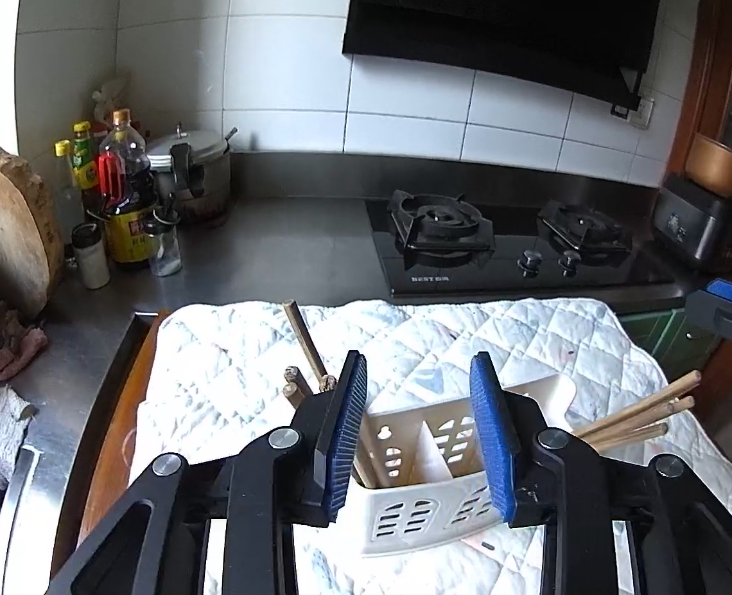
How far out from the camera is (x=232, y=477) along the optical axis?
0.237 feet

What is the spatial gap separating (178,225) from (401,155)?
59.1 cm

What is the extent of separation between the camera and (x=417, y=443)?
0.291m

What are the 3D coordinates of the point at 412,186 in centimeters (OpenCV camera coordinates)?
(12.3, -30.1, 103.7)

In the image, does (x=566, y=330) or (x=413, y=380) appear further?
(x=566, y=330)

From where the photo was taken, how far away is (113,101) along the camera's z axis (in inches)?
28.96

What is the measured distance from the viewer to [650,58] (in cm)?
85.4

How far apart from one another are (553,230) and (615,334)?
1.565 ft

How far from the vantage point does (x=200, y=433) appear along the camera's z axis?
0.388m

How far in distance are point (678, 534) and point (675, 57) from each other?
152.3 centimetres

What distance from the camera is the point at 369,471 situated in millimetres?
222

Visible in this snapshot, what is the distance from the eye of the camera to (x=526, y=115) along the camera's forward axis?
38.13 inches

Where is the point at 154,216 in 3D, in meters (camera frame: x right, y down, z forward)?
(-0.375, -0.130, 0.613)

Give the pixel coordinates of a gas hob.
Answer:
(516, 240)

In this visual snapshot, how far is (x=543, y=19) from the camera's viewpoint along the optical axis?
0.734 meters

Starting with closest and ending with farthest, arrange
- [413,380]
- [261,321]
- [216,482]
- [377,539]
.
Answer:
[216,482], [377,539], [413,380], [261,321]

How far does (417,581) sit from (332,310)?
40.1 cm

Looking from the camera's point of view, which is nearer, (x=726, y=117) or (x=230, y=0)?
(x=230, y=0)
